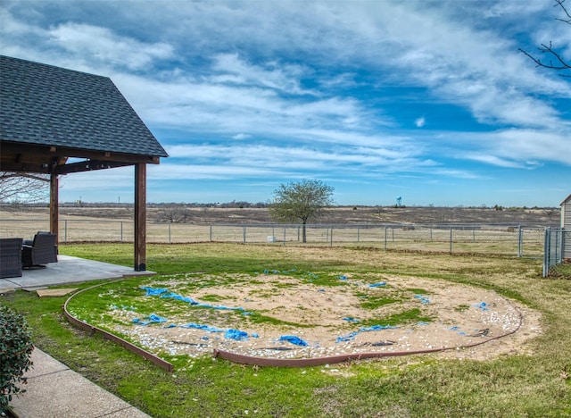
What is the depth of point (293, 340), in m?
4.988
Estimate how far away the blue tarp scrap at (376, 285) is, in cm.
927.3
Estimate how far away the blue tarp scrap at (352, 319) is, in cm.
619.5
